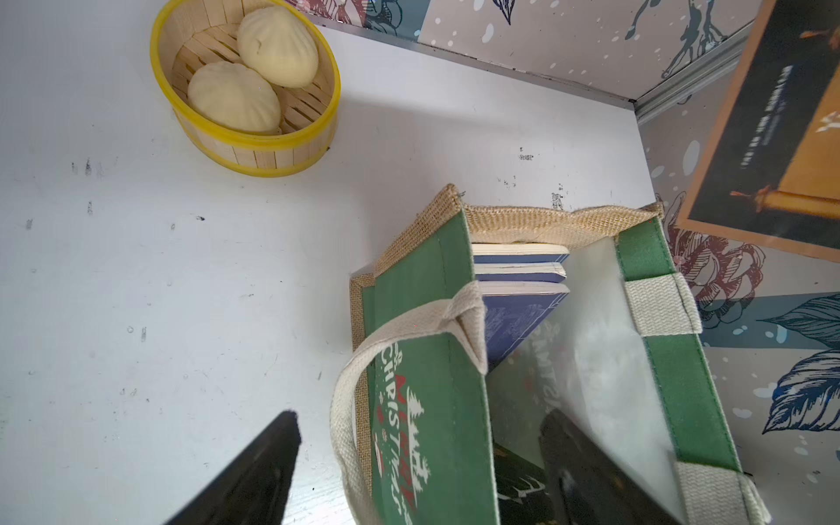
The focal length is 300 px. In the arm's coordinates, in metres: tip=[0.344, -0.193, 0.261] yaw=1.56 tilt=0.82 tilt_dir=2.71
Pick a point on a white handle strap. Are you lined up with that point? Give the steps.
White handle strap: at (456, 316)
Where the gripper would land if lowered vertically: (357, 387)
Error right in the image: about 0.028 m
Error up in the image: about 0.034 m
Image right, in the arm's axes = (cos(yaw), sin(yaw)) = (cos(1.56), sin(1.56)) = (0.011, 1.000)
Image up, in the arm's axes = (-sin(yaw), cos(yaw)) = (-1.000, 0.011)
Move = error right * image right + error up * image up = 0.028 * (0.011, 1.000) + 0.034 * (-1.000, 0.011) = (-0.034, 0.028) m
Target = tip + move = (0.344, -0.193) + (-0.034, 0.028) = (0.310, -0.165) m
Length of the move = sqrt((-0.034)^2 + 0.028^2) = 0.044 m
Lined up (within 0.02 m)? 0.044 >= 0.02, so no
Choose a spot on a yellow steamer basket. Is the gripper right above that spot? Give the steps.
Yellow steamer basket: at (194, 33)
Where the gripper would land if lowered vertically: (357, 387)
Error right in the image: about -0.158 m
Error up in the image: about 0.312 m
Image right, in the arm's axes = (cos(yaw), sin(yaw)) = (cos(1.56), sin(1.56)) = (0.011, 1.000)
Image up, in the arm's axes = (-sin(yaw), cos(yaw)) = (-1.000, 0.011)
Move = error right * image right + error up * image up = -0.158 * (0.011, 1.000) + 0.312 * (-1.000, 0.011) = (-0.314, -0.155) m
Target = tip + move = (0.344, -0.193) + (-0.314, -0.155) = (0.030, -0.348) m
Length of the move = sqrt((-0.314)^2 + (-0.155)^2) = 0.350 m
Lined up (within 0.02 m)? 0.350 >= 0.02, so no
